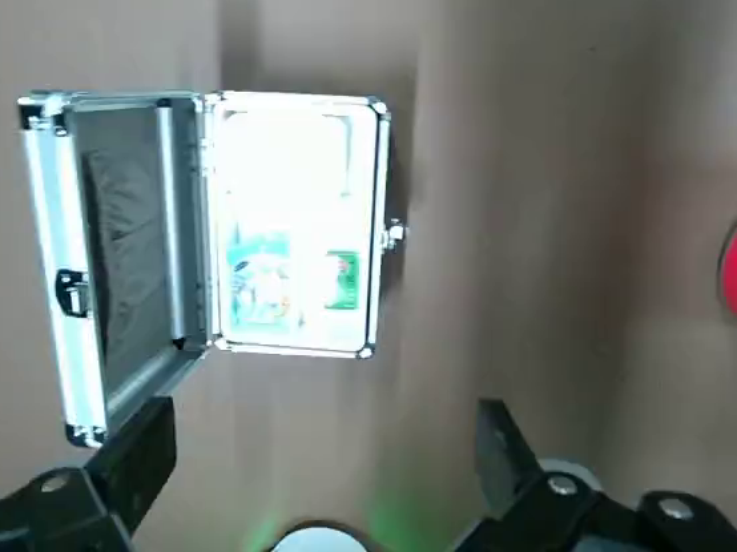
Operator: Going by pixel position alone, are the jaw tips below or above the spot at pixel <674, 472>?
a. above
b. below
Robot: a. above
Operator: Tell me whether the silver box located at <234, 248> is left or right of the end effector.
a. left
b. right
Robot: a. left
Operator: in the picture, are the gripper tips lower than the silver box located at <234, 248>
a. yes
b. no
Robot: a. yes
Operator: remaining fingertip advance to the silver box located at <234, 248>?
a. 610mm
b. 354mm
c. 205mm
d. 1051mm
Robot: b. 354mm
